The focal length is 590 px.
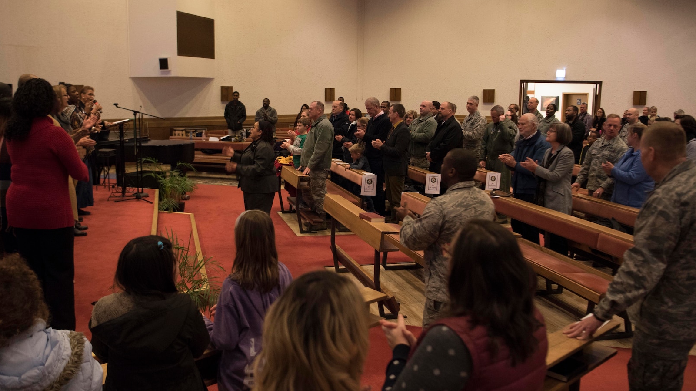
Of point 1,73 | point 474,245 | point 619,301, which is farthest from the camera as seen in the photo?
point 1,73

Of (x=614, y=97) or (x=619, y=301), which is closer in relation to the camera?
(x=619, y=301)

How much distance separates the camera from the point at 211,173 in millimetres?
13339

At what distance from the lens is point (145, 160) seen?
9795mm

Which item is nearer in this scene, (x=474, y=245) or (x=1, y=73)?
(x=474, y=245)

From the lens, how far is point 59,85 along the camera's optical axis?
5386 mm

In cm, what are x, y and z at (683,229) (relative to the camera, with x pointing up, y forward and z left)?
(-14, 250, -139)

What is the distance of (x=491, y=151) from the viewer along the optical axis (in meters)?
9.29

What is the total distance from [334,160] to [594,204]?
409 centimetres

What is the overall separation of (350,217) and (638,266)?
3.45 metres

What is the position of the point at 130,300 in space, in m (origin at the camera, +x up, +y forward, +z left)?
(-0.38, 2.14, 0.80)

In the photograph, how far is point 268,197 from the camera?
6243 mm

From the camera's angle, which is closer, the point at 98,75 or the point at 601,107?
the point at 98,75

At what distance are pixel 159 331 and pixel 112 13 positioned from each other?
1322cm

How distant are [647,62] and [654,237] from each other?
15.7 metres

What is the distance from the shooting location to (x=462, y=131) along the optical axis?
8.72 m

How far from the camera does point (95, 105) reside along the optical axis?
7185mm

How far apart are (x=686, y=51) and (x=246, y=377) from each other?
1702 centimetres

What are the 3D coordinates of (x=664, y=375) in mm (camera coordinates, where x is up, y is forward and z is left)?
(-793, 2650, -1392)

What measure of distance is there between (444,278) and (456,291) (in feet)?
5.36

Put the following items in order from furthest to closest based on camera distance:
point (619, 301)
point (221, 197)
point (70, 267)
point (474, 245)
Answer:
point (221, 197)
point (70, 267)
point (619, 301)
point (474, 245)

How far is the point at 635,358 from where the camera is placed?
273 cm

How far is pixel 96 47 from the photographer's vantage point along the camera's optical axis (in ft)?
43.8
